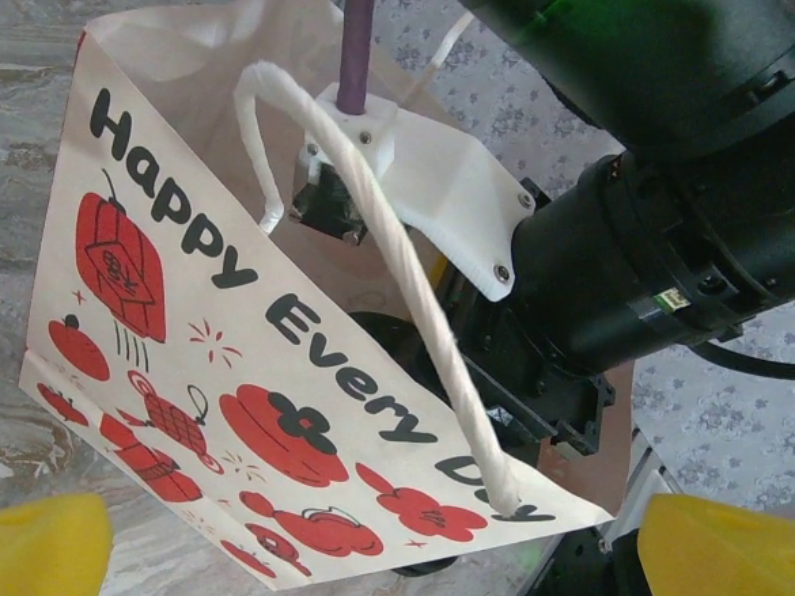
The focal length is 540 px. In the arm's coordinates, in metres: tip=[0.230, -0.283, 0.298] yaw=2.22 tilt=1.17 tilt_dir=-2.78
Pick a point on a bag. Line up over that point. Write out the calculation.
Bag: at (267, 405)
Where the gripper would land: below the picture
Offset right in the picture ≈ 0.013 m
Offset up in the picture ≈ 0.067 m
Picture right, in the arm's axes = (cos(yaw), sin(yaw)) = (cos(2.22), sin(2.22)) = (-0.605, 0.797)
Picture up, in the arm's axes = (-sin(yaw), cos(yaw)) = (-0.797, -0.605)
Move = offset right × picture right + offset up × picture up = 0.013 × (-0.605, 0.797) + 0.067 × (-0.797, -0.605) = (-0.061, -0.030) m
Goal = tip + move = (0.230, -0.283) + (-0.061, -0.030) = (0.169, -0.313) m
Distance to move = √((-0.061)² + (-0.030)²) = 0.068 m
Lined up to begin with (within 0.02 m)? 0.068 ≥ 0.02, so no
